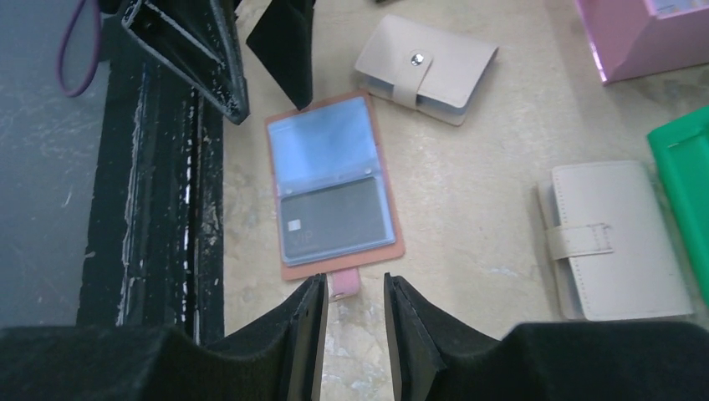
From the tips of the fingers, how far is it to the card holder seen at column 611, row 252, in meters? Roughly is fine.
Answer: 0.19 m.
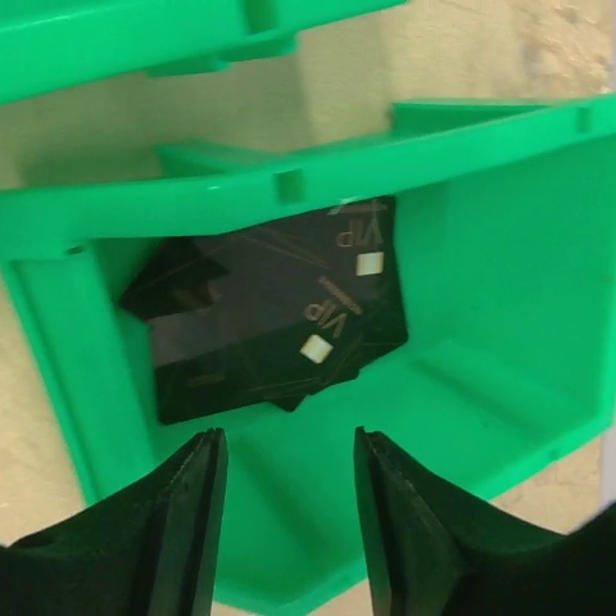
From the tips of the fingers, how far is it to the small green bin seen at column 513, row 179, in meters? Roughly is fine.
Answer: 0.13 m.
